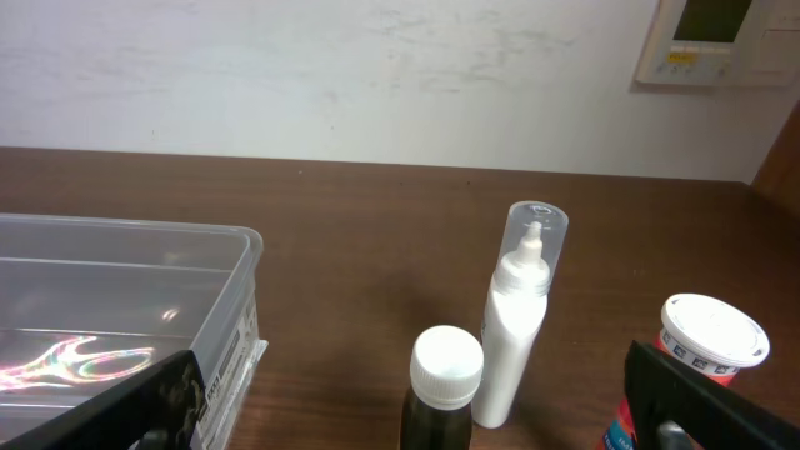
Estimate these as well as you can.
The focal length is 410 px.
Input: Suppose the wrist-camera picture is spun 180 degrees. Of the dark bottle @ (448, 354) or the spray bottle @ (538, 223), which ends up closer to the image's bottom? Format: JSON
Output: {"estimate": "the spray bottle"}
Input: Would the spray bottle @ (538, 223) have a smaller row number than the dark bottle @ (448, 354) in an image array where row 0 is the top? Format: JSON
Output: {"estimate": "yes"}
Input: Relative to the spray bottle @ (538, 223), does the gripper go toward or away from it when sliding slightly right in the camera's view? Format: JSON
Output: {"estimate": "toward"}
